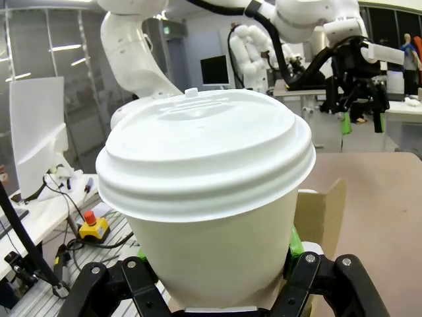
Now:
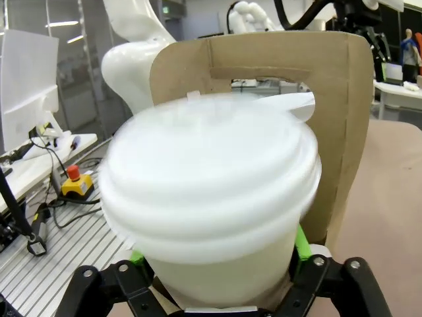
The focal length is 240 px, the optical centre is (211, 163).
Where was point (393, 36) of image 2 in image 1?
[393, 40]
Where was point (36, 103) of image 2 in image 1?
[47, 147]
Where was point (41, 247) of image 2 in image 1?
[65, 291]
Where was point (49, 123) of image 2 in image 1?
[61, 164]
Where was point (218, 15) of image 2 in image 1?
[219, 34]
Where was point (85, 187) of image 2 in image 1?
[102, 231]
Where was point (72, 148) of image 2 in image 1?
[86, 192]
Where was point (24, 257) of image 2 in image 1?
[49, 299]
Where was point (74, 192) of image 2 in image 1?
[91, 236]
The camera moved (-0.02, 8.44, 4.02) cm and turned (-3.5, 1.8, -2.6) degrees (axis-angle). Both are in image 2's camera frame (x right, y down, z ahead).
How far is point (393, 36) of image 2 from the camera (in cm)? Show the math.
Same point in image 1: (393, 40)
Lens distortion: too large to triangulate
Depth by eye ≈ 436.9 cm
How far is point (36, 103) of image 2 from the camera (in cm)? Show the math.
Same point in image 1: (47, 147)
Lens distortion: too large to triangulate
Depth by eye ≈ 69.0 cm
